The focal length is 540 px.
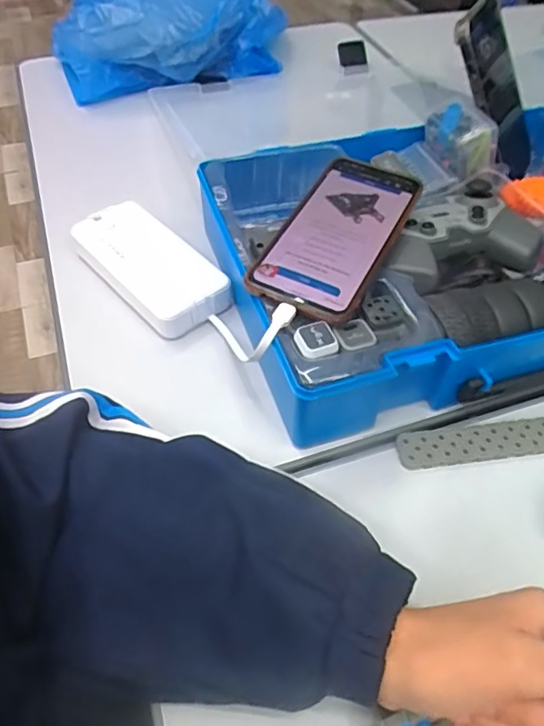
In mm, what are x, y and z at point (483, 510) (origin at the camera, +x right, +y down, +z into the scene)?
(135, 94, 345)

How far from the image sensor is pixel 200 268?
43.9 centimetres

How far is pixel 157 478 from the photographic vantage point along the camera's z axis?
28.5 centimetres

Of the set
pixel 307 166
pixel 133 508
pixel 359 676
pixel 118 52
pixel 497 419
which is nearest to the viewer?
pixel 359 676

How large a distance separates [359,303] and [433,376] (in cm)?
7.1

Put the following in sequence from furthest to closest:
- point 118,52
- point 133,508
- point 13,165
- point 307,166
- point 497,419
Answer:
point 13,165 > point 118,52 > point 307,166 > point 497,419 > point 133,508

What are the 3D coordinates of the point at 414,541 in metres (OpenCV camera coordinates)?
(0.090, 0.113, 0.341)

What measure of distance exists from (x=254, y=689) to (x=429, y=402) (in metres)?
0.22

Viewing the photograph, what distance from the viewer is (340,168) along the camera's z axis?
1.376ft

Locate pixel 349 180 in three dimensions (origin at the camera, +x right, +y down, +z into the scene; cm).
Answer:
(5.9, -14.0, 41.4)

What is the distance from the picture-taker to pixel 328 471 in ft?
1.19

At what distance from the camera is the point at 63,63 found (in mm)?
703

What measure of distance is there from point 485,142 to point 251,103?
1.149ft

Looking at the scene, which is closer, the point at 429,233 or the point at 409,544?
the point at 409,544

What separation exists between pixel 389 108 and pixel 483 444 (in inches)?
22.10

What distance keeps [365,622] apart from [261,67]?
66.3cm

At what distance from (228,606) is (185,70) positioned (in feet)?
1.99

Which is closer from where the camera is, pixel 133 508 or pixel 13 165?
pixel 133 508

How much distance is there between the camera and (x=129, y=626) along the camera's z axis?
0.27m

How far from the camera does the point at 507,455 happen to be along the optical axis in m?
0.36

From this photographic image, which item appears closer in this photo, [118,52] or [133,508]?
[133,508]

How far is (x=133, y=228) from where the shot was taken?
18.38 inches

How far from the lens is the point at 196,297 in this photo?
1.350ft
